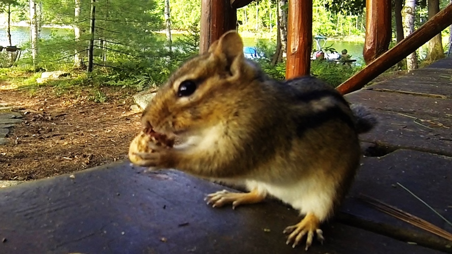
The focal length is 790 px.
Straight-line distance, the chipmunk @ x=259, y=133 to the partially eaten seed @ x=145, y=143: 0.055 m.
The depth at the partially eaten seed is 0.385 m.
The picture puts the spot at pixel x=175, y=212 at a depth of 0.360 m.
Going straight from the spot at pixel x=275, y=159 to the spot at pixel x=177, y=129 covers 0.052 m.
The depth at the chipmunk is 0.380 m.
The spot at pixel x=175, y=212 and the spot at pixel x=390, y=206 sit about 0.104 m from each other.
The range from the camera to the spot at pixel x=275, y=159 is 0.377 m.
The distance between the lens and the spot at pixel x=177, y=129 is 0.391 m.
